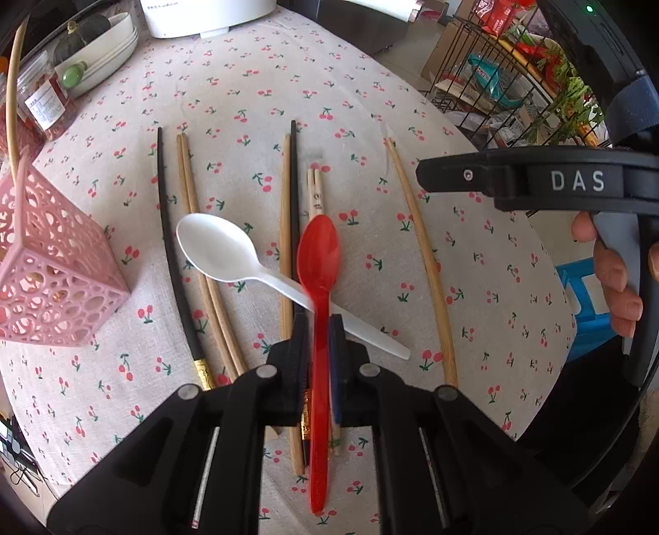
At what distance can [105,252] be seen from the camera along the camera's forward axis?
0.128 m

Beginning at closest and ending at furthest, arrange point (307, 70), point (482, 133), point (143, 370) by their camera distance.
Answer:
point (143, 370)
point (307, 70)
point (482, 133)

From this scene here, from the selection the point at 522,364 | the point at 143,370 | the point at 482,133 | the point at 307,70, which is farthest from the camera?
the point at 482,133

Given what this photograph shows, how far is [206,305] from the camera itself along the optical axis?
5.42 inches

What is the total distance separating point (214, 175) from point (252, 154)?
0.033 metres

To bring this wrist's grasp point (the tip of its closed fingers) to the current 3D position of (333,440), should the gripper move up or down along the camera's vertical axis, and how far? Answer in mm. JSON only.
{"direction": "down", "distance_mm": 72}

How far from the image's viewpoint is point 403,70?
75.8 cm

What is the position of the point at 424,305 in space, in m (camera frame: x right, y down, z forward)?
(0.070, 0.031, 0.156)

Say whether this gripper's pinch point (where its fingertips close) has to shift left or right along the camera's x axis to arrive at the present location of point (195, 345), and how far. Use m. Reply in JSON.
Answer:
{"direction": "left", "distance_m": 0.071}

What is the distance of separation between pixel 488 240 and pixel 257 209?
0.184 m

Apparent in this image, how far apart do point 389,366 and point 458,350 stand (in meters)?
0.052

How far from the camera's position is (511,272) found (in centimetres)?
16.9

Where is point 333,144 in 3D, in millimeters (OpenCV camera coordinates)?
(12, -92, 189)

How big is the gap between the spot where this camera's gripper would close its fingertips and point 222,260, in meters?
0.065

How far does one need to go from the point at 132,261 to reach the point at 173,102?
166mm

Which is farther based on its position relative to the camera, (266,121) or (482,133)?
(482,133)

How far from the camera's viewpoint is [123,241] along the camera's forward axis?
0.471 ft

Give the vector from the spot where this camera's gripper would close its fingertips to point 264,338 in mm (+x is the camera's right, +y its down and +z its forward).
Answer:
(-31, 11, 9)

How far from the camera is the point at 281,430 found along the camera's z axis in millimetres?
123

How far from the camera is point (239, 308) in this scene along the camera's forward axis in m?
0.143

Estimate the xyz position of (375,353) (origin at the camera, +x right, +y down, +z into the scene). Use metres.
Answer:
(0.035, 0.058, 0.143)

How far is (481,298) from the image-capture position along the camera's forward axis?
160mm

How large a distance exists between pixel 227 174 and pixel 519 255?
0.838ft

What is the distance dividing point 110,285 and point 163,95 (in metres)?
0.207

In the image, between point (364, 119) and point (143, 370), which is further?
point (364, 119)

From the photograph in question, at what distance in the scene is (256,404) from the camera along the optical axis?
0.061 meters
